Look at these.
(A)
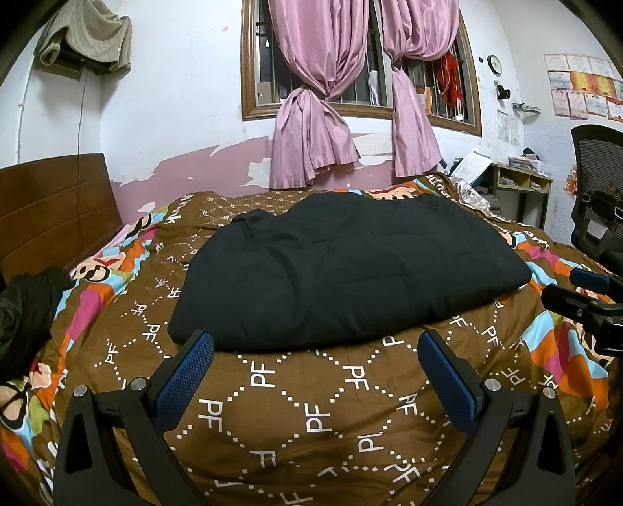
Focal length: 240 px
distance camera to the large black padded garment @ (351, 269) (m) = 0.273
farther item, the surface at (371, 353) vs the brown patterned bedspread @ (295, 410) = surface at (371, 353)
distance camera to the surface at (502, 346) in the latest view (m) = 0.243
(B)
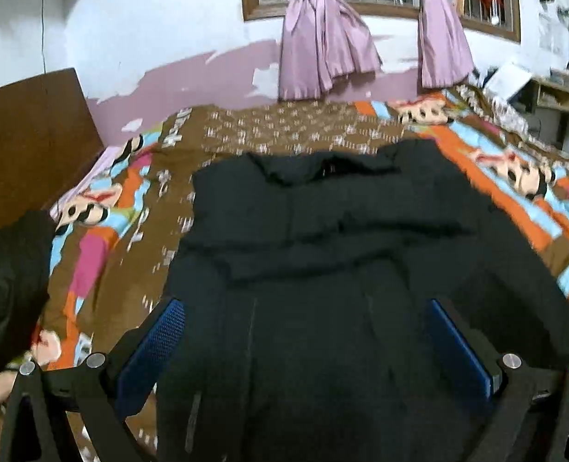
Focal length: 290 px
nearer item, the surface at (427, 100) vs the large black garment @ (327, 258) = large black garment @ (327, 258)
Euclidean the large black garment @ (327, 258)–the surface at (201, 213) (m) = 0.187
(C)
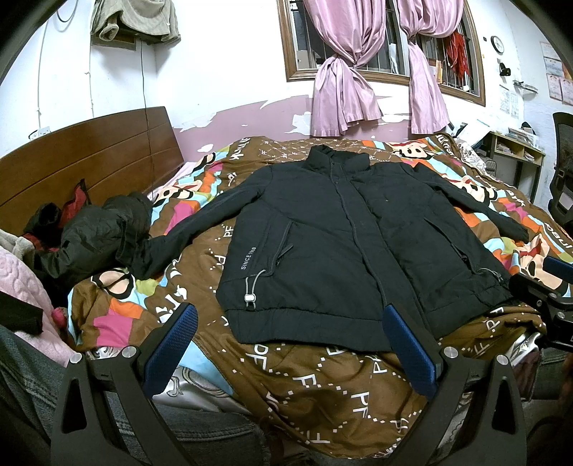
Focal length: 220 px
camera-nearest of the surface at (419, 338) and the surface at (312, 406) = surface at (419, 338)
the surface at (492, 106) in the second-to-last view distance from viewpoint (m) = 0.945
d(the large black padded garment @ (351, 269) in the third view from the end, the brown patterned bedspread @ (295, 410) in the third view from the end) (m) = 0.166
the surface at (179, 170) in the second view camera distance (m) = 0.685
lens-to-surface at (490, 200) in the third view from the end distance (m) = 1.023
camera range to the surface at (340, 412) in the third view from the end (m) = 0.195
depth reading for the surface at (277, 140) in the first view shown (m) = 1.099
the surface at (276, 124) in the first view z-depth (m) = 1.061
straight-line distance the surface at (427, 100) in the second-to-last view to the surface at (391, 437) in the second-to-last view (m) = 1.285
